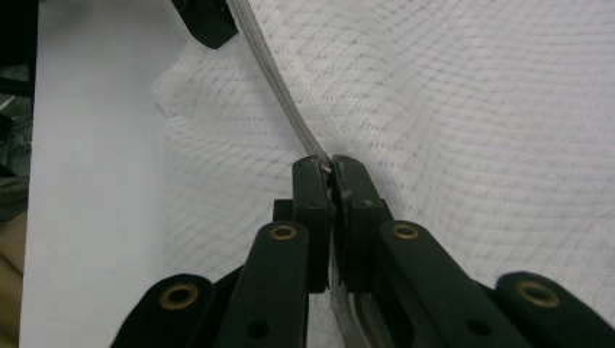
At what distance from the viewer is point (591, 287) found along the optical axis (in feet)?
0.347

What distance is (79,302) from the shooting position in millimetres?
137

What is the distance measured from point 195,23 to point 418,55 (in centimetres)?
10.5

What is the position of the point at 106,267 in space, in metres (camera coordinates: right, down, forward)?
(-0.091, 0.043, 0.142)

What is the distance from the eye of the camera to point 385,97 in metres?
0.114

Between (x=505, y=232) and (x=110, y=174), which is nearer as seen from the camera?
(x=505, y=232)

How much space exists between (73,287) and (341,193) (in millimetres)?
136

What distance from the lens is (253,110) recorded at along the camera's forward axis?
133mm

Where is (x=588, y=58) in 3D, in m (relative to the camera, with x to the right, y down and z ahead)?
(0.128, -0.052, 0.142)

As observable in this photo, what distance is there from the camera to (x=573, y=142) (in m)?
0.128

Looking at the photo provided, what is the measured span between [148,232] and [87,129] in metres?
0.086

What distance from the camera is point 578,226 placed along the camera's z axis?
11.4cm

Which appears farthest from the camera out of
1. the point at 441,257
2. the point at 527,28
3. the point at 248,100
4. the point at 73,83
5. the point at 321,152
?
the point at 73,83

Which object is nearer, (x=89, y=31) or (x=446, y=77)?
(x=446, y=77)

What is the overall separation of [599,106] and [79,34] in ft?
1.037

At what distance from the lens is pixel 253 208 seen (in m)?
0.122

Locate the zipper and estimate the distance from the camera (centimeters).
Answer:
(280,93), 11.2 centimeters

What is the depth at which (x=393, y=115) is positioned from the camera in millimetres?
112
